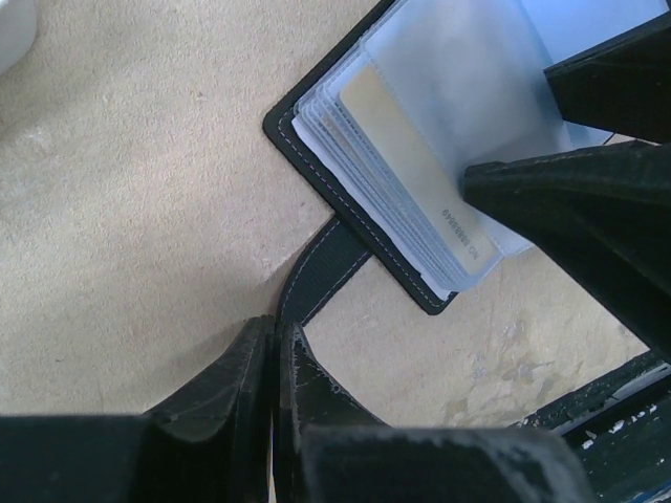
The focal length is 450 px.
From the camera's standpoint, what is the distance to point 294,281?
160mm

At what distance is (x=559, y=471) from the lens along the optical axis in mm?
32

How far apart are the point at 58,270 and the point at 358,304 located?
104 millimetres

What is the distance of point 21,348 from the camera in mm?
131

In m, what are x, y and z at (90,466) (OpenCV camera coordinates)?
(-0.017, 0.015, 0.029)

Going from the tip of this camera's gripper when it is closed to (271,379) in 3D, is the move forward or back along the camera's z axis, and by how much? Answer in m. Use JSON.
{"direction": "back", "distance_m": 0.028}

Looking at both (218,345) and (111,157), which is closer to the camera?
(111,157)

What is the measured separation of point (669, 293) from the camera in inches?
4.57

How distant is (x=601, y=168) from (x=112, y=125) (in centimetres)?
12.9

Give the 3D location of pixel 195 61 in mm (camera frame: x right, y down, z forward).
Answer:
(-42, -57, 131)

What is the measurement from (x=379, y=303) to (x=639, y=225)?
0.091 meters

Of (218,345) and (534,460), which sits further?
(218,345)

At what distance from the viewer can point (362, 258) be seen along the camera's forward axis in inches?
6.63

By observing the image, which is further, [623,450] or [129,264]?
[623,450]

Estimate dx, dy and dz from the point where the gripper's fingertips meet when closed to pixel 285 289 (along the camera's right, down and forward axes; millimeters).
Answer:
(2, -12, 13)

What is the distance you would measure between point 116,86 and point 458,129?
10.7 centimetres

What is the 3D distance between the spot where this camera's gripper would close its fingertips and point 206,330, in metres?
0.027

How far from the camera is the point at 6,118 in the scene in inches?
4.56

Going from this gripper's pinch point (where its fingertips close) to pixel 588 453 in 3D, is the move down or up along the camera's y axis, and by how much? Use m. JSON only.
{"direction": "down", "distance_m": 0.084}

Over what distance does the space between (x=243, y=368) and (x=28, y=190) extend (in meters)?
0.085

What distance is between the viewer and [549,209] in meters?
0.130

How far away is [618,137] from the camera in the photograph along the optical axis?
0.188 metres

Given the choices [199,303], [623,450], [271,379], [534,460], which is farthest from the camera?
[623,450]

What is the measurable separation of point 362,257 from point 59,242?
0.331 ft

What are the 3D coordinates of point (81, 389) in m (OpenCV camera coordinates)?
(-0.084, 0.046, 0.142)

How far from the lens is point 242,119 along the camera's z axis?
141mm

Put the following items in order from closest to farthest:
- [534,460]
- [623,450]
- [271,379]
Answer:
[534,460] → [271,379] → [623,450]
